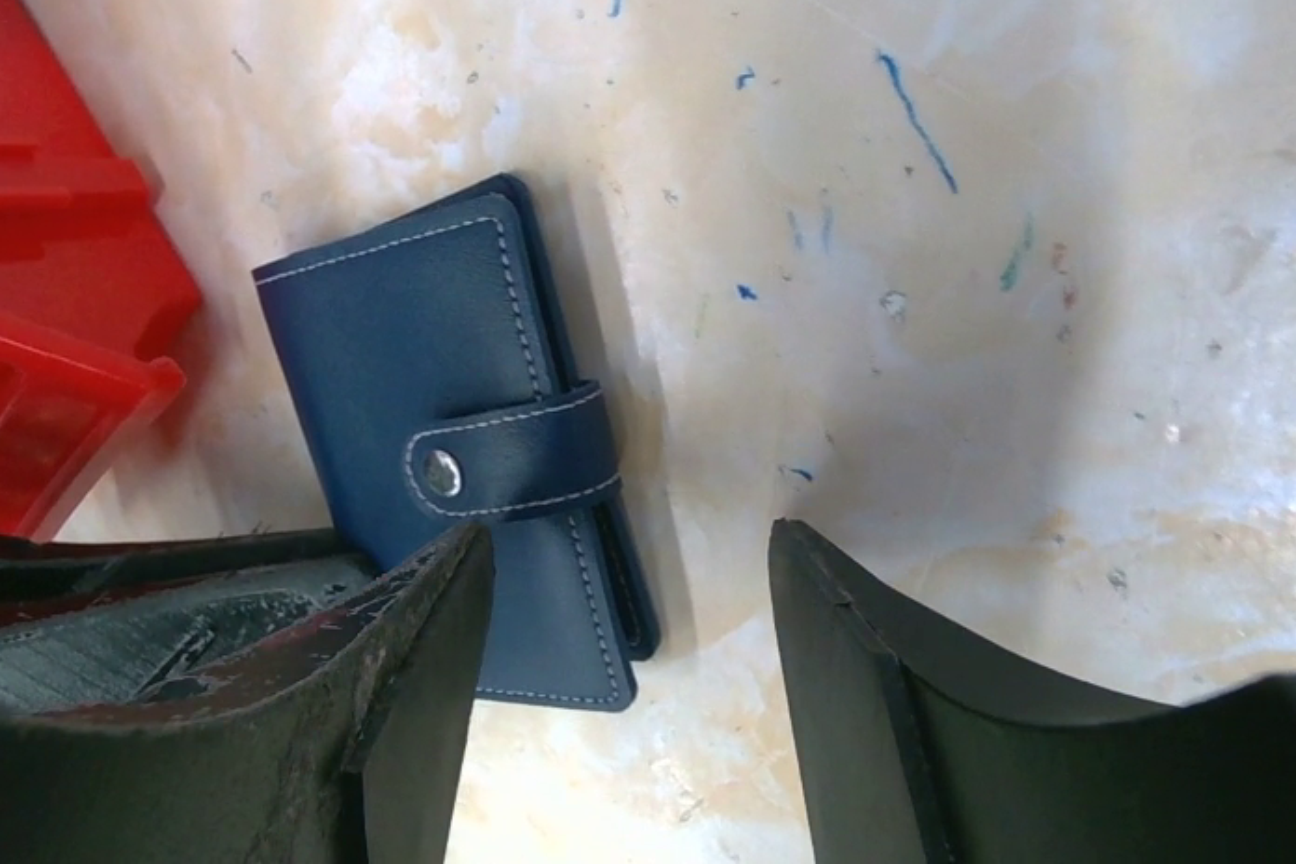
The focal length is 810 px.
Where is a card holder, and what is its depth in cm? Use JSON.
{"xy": [455, 421], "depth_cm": 15.7}
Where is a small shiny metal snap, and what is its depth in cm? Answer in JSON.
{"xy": [444, 477], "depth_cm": 15.9}
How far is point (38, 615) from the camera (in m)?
0.159
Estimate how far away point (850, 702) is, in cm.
9.3
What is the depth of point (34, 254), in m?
0.180
